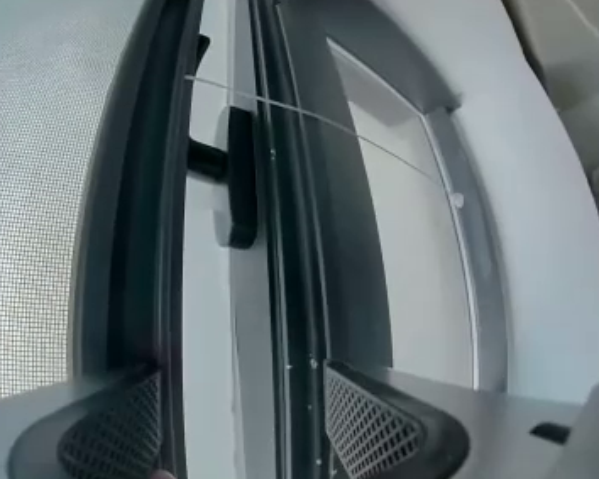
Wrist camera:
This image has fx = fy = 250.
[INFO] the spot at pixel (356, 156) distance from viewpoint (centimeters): 22
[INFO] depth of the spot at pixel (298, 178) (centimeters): 17
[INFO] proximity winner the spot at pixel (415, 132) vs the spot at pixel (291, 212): spot at pixel (291, 212)
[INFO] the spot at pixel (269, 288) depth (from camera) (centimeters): 16
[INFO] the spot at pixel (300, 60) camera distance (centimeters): 20
